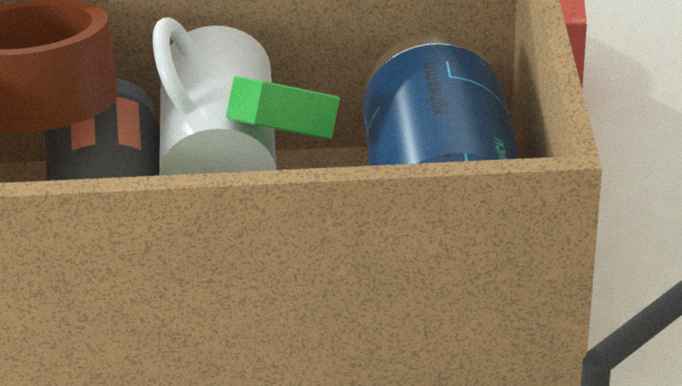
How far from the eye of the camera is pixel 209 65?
126.4 cm

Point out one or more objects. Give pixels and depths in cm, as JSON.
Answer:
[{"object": "block", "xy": [282, 107], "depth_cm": 119.7}]

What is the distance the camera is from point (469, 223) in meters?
1.118

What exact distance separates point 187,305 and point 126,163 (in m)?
0.139

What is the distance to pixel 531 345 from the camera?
46.26 inches

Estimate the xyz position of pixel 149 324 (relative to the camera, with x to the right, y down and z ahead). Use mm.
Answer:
(-104, 72, 1149)

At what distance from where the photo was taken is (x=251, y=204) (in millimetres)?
1101

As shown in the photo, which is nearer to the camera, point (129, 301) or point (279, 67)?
point (129, 301)

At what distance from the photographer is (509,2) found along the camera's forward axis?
4.363 feet

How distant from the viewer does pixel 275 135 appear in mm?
1384

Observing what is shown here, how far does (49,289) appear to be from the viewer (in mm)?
1129

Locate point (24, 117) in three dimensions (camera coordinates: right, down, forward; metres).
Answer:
(-0.182, -0.043, 1.213)

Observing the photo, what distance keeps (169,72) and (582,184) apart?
0.263 m

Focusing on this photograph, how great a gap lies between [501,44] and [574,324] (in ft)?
0.818

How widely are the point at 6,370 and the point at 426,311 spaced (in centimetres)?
23.4

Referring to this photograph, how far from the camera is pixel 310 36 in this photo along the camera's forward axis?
133.7 centimetres

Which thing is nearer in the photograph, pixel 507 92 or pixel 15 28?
pixel 15 28

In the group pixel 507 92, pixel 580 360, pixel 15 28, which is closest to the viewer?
pixel 580 360
